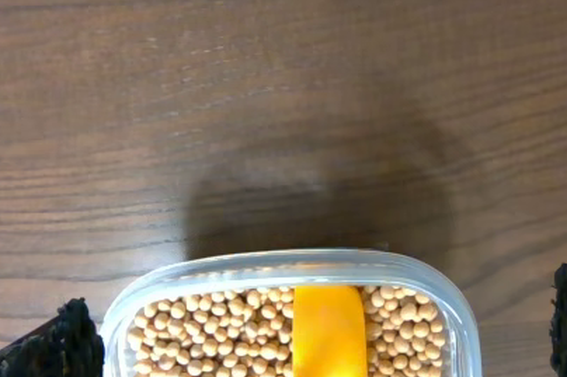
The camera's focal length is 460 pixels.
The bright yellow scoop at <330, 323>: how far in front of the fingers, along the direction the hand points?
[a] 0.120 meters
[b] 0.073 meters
[b] 0.073 meters
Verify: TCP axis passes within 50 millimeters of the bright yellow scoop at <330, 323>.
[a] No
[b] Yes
[a] No
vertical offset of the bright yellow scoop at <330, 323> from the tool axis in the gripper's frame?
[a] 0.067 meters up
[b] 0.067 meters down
[b] 0.067 meters down
